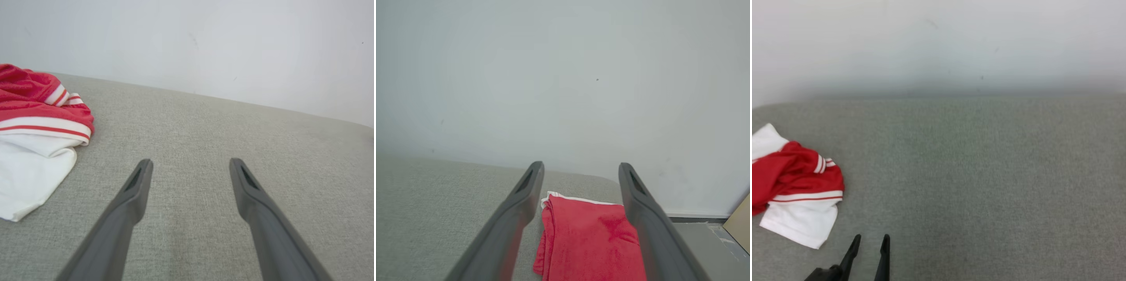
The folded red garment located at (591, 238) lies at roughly 0.235 meters from the camera.
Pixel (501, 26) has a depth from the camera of 0.434 meters.
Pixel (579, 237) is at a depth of 0.228 meters.
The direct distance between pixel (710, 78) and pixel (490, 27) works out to 0.613 meters.
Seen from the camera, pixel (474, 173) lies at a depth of 0.367 meters.
